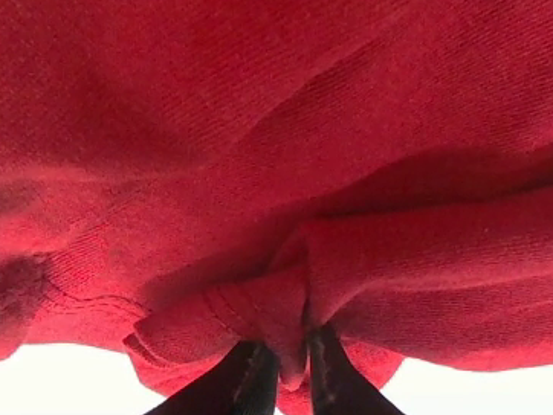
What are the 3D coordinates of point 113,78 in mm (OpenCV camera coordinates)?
(-22, -18, 86)

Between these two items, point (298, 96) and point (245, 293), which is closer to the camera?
point (298, 96)

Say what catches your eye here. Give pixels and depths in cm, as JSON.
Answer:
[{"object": "dark red t-shirt", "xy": [316, 112], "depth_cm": 9.6}]

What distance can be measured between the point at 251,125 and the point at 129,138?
0.018 meters

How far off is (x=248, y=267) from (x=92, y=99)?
0.051 metres

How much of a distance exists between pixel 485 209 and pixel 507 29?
3.7cm

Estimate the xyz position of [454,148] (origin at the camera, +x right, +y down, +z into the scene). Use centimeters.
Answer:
(3.1, -1.0, 10.3)

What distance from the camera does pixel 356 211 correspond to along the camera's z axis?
11.7cm

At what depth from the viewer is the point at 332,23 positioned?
7.8 centimetres

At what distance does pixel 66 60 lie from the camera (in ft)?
0.277

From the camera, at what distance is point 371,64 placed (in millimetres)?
91

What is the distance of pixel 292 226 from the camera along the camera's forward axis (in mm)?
117

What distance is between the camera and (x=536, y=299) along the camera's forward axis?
0.435 ft

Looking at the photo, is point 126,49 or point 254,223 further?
point 254,223

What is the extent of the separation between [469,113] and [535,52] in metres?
0.014

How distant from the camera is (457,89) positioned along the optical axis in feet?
0.308

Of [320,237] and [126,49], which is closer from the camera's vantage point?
[126,49]

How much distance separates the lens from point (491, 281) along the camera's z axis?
116 mm
